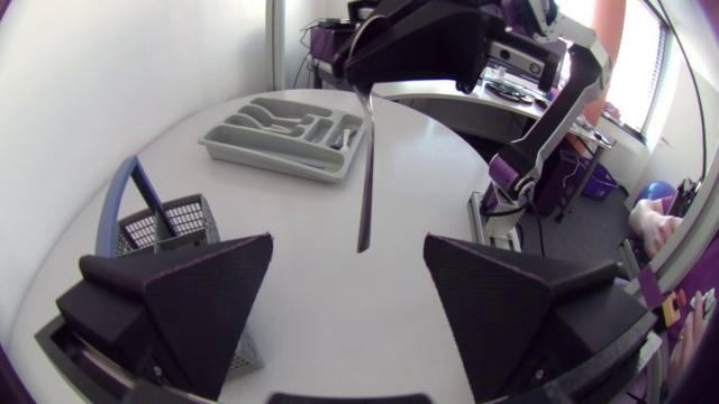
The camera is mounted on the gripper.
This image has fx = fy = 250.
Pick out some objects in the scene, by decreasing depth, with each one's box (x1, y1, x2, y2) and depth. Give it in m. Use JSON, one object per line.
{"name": "purple box", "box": [310, 26, 354, 63], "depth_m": 1.208}
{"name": "white curved desk", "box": [373, 80, 544, 119], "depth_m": 1.102}
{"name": "gray cutlery tray", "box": [198, 98, 366, 183], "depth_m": 0.558}
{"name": "white curved desk", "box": [6, 99, 489, 403], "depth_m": 0.305}

